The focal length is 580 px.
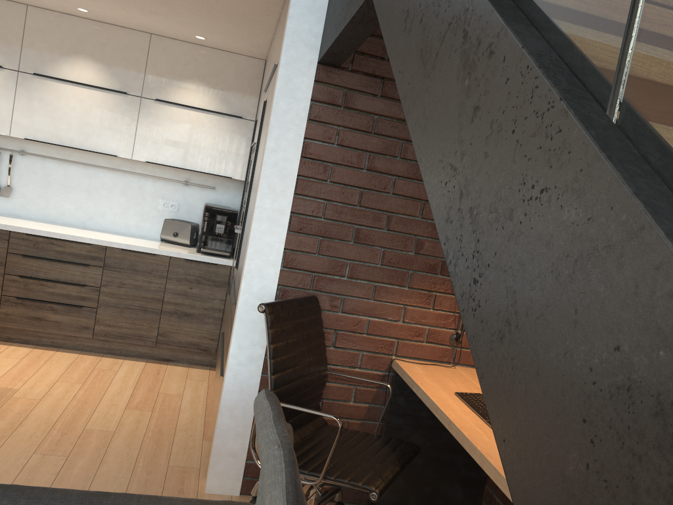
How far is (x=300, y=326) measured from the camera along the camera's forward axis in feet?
7.95

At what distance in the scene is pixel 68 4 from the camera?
396 cm

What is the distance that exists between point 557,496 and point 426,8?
2.81ft

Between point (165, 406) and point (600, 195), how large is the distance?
11.5 feet

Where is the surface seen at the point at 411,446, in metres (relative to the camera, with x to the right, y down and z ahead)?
(0.31, 0.81, 2.44)

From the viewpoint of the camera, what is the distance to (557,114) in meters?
0.55

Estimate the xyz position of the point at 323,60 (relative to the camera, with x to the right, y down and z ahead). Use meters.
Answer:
(-0.05, -0.82, 2.48)

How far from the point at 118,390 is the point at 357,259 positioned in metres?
1.98

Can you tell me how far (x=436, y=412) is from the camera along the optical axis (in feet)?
7.15

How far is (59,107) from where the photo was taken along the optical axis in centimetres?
429

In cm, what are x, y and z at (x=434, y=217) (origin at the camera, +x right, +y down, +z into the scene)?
(14, -5, 83)

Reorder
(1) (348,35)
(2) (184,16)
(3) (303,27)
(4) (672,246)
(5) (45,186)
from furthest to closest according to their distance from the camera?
(5) (45,186) → (2) (184,16) → (3) (303,27) → (1) (348,35) → (4) (672,246)

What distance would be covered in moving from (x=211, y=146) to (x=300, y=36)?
2157 mm

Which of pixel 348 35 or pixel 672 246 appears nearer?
pixel 672 246

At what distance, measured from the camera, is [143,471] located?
2.77 m

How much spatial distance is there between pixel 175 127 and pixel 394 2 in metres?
3.45

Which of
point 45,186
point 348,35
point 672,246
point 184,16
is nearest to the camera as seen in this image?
point 672,246

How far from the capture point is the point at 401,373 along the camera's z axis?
103 inches

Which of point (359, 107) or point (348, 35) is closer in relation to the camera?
point (348, 35)

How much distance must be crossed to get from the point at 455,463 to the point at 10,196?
3884 millimetres

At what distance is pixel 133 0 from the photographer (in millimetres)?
3552

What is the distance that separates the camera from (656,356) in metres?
0.38

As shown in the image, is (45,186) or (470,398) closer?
(470,398)
